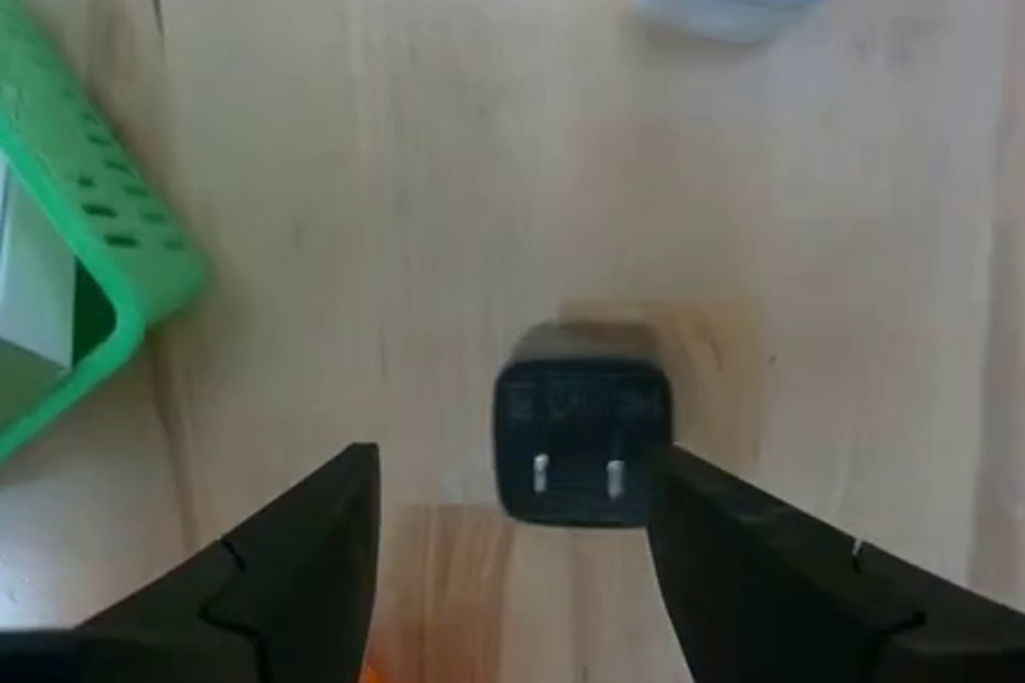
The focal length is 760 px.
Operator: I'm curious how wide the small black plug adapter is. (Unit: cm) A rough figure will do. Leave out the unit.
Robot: 4
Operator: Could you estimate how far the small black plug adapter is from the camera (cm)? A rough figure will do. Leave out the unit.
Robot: 18
